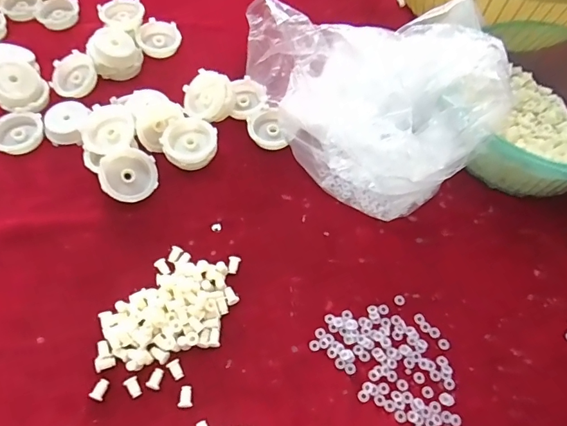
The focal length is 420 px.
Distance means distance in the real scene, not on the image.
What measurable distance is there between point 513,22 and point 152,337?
1.772 ft

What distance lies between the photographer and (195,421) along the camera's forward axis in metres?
0.35

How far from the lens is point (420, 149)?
0.40m

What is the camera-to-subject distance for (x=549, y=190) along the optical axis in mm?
437

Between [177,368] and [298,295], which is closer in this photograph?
[177,368]

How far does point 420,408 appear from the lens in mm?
365

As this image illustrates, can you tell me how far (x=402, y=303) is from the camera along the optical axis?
412mm

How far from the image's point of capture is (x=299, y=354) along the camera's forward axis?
15.33 inches

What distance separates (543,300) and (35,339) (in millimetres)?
489

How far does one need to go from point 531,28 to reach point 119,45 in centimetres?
50.4

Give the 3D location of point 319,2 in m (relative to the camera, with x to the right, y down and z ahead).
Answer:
(0.056, -0.333, 0.670)

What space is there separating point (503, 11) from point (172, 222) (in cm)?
45.3

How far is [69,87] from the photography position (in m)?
0.54

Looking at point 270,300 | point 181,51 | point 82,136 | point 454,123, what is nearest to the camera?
point 454,123

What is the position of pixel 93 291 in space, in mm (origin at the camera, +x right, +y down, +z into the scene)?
(-184, 76, 412)

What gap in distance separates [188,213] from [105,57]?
0.24m

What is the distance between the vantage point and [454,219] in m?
0.46

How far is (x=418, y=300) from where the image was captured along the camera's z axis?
1.360 feet

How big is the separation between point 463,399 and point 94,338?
1.096 ft

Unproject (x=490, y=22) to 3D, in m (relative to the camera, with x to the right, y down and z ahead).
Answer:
(0.254, -0.235, 0.522)

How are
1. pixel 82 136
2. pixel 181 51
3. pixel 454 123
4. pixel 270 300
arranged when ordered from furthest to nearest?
pixel 181 51 → pixel 82 136 → pixel 270 300 → pixel 454 123

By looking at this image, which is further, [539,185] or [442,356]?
[539,185]

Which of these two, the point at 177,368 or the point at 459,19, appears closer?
the point at 177,368
